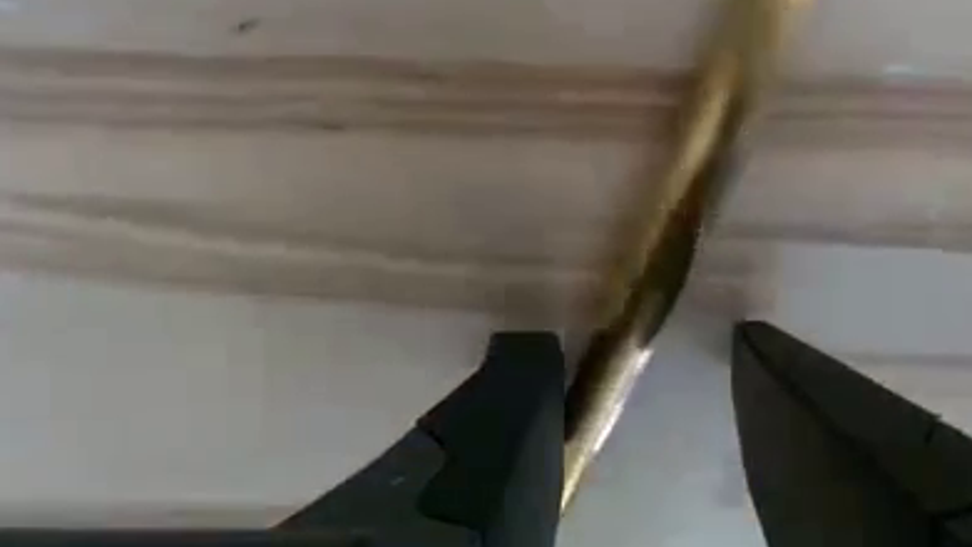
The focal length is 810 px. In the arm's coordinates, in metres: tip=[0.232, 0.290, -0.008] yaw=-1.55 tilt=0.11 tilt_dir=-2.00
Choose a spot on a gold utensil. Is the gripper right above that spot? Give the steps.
Gold utensil: pixel (709, 145)
Going straight down, the gripper lands at: (657, 355)
Offset right in the picture ~ 0.006 m
Offset up in the picture ~ 0.030 m
Picture right, in the arm's axes = (cos(yaw), sin(yaw)) = (cos(-1.55), sin(-1.55)) = (0.021, -1.000)
Picture up, in the arm's axes = (-sin(yaw), cos(yaw)) = (1.000, 0.021)
Move = offset right * picture right + offset up * picture up = 0.006 * (0.021, -1.000) + 0.030 * (1.000, 0.021) = (0.030, -0.005) m
Goal = tip + move = (0.232, 0.290) + (0.030, -0.005) = (0.262, 0.285) m
Length of the move = sqrt(0.030**2 + (-0.005)**2) = 0.030 m
Lined up (within 0.02 m)? 0.030 >= 0.02, so no
